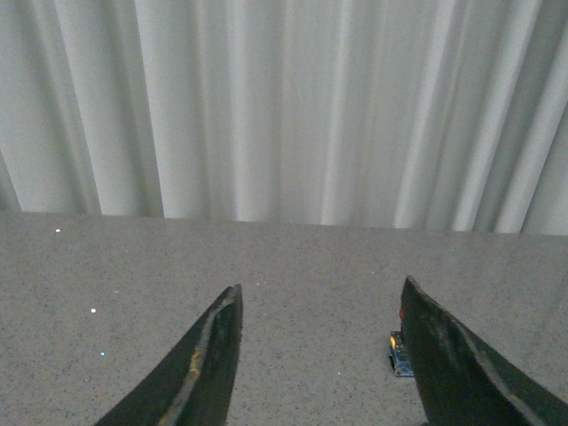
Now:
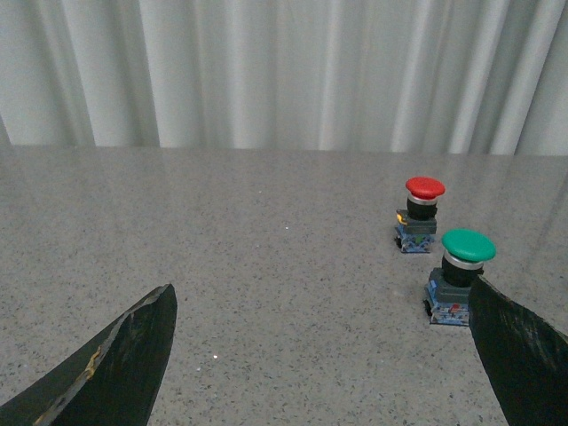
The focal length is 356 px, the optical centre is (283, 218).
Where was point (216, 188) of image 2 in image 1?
[216, 275]
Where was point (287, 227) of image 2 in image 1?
[282, 332]
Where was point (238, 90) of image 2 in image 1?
[241, 166]
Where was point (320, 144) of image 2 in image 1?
[323, 217]
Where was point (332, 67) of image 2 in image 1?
[335, 146]
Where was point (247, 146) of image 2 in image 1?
[249, 219]
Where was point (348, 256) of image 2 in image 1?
[341, 374]
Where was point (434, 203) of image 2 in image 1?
hidden
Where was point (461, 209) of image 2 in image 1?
[462, 309]
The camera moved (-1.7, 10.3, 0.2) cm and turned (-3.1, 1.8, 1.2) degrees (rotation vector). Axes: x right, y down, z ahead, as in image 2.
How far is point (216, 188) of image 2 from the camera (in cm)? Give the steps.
Same point in image 1: (216, 275)
Lens distortion: small
Corrected for the turn = (216, 275) rotated by (3.1, -1.8, -1.2) degrees = (206, 257)
Parallax in y = 257 - 188 = 69 px
Pixels from centre = 257 - 218 = 39 px
Depth = (focal length × move down - pixels from centre × move ahead) / parallax = (356 × 10.3 - 39 × 0.2) / 69 = (3666.8 - 7.8) / 69 = 3659 / 69 = 53.0 cm
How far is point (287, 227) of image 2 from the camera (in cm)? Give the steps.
Same point in image 1: (282, 332)
Lens distortion: small
Corrected for the turn = (282, 332) rotated by (3.1, -1.8, -1.2) degrees = (273, 311)
Parallax in y = 311 - 227 = 84 px
Pixels from centre = 311 - 218 = 93 px
Depth = (focal length × move down - pixels from centre × move ahead) / parallax = (356 × 10.3 - 93 × 0.2) / 84 = (3666.8 - 18.6) / 84 = 3648.2 / 84 = 43.4 cm
